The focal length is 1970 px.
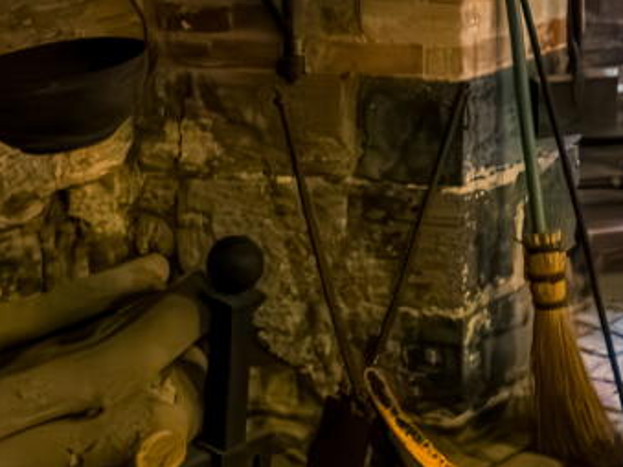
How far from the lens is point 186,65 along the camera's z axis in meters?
4.83

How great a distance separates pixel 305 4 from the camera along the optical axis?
4.66 m

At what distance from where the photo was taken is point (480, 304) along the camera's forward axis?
4.83 metres

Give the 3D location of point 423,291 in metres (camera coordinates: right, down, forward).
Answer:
(0.27, 0.14, 4.78)

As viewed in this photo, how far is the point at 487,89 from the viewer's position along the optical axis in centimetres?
463

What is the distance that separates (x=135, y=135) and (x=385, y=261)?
2.35 ft

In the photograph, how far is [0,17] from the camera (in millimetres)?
4543

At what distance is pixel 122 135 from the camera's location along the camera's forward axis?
493cm

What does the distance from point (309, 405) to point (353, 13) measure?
101 centimetres

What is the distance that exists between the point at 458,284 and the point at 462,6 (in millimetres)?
685

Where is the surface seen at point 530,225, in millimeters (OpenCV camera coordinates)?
(526, -21, 4836)

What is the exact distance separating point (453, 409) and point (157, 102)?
105 cm

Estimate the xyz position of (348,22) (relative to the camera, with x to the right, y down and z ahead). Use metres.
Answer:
(0.08, -0.49, 4.63)

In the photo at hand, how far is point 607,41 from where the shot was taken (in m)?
7.03

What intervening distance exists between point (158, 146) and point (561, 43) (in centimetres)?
103

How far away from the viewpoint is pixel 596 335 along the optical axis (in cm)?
565

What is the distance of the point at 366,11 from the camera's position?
4603mm

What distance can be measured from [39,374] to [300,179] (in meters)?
0.79
